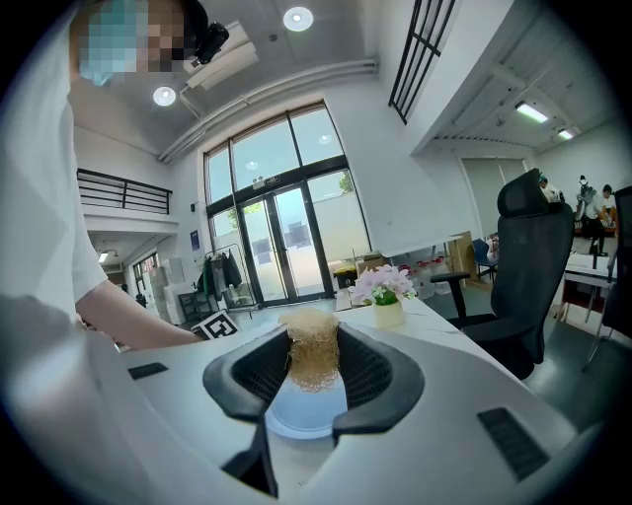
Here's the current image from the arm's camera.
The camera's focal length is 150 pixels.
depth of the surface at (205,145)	300 centimeters
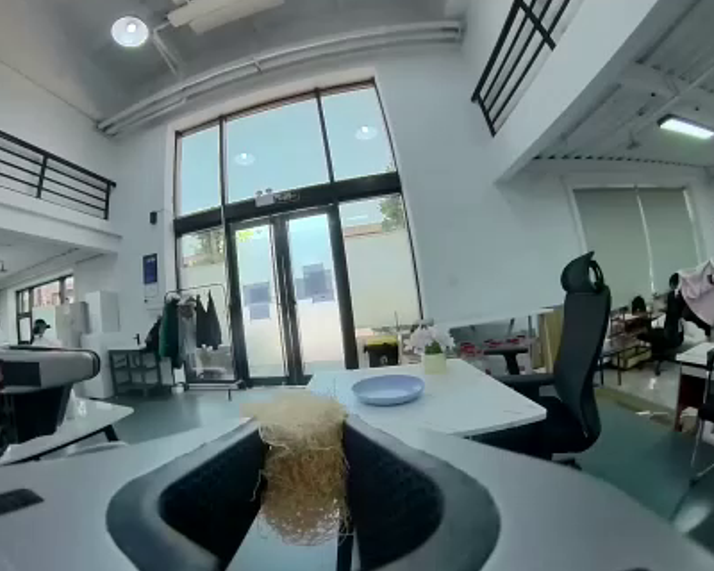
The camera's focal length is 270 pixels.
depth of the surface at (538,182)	325 centimeters
